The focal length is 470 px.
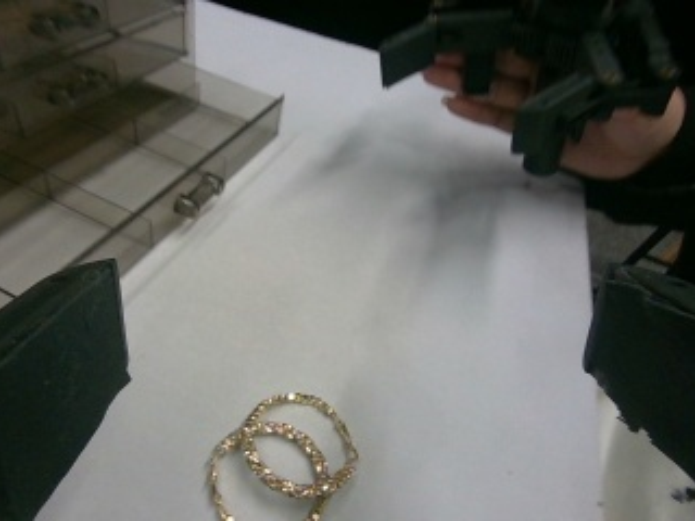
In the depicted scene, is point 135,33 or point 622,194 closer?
point 135,33

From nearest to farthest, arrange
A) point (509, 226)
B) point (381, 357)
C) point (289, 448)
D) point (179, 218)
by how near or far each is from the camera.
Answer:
point (289, 448) < point (381, 357) < point (179, 218) < point (509, 226)

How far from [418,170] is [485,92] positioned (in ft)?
0.232

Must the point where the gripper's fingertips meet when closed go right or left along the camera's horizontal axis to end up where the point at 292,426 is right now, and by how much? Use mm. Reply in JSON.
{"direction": "left", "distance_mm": 23}

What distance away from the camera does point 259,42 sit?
472mm

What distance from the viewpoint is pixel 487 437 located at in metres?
0.200

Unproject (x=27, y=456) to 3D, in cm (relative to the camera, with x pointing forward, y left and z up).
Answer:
(6.0, 4.3, -2.6)

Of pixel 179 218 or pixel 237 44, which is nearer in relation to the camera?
pixel 179 218

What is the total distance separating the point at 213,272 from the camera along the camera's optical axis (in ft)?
0.770

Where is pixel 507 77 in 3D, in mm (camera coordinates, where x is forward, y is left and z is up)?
(294, -96, 112)

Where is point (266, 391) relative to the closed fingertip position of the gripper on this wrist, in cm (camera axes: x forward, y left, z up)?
(8.0, 3.5, -5.2)

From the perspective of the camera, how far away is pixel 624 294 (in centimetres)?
8.0

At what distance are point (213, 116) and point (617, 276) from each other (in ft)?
1.042

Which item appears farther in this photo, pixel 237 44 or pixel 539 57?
pixel 237 44

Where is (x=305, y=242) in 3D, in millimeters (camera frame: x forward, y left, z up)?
(265, 24, 10)

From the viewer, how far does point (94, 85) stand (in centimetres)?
24.7

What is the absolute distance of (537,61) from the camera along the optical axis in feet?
0.893

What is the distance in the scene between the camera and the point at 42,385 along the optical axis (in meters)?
0.062

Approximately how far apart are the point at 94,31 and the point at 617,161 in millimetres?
328

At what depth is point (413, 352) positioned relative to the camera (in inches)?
8.81

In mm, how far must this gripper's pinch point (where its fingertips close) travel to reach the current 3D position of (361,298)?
132

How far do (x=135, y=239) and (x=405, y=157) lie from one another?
0.690 ft

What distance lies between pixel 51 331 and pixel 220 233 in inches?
7.72

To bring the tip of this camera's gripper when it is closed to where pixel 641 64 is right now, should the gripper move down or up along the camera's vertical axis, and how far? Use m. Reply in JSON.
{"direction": "up", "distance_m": 0.092}

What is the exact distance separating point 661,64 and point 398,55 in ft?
0.410

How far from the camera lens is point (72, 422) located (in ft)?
0.228

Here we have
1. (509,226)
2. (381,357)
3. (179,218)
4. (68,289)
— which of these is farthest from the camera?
(509,226)
